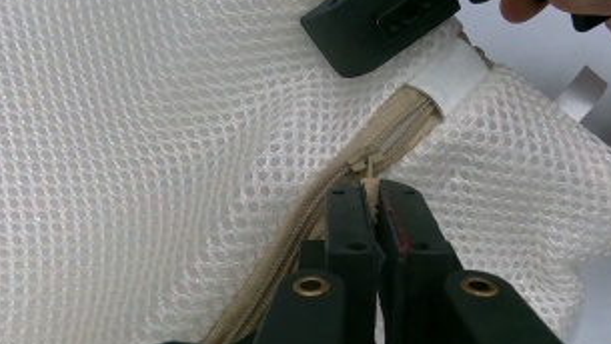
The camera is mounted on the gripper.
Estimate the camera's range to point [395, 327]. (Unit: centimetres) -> 8 cm from the camera.
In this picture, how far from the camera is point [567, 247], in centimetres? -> 14 cm or so.
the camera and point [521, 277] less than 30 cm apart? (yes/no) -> yes
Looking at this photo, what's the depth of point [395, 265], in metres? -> It's roughly 0.08 m from the lens.
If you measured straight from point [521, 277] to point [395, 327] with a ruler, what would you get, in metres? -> roughly 0.09 m
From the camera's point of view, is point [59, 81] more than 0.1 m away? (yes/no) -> yes
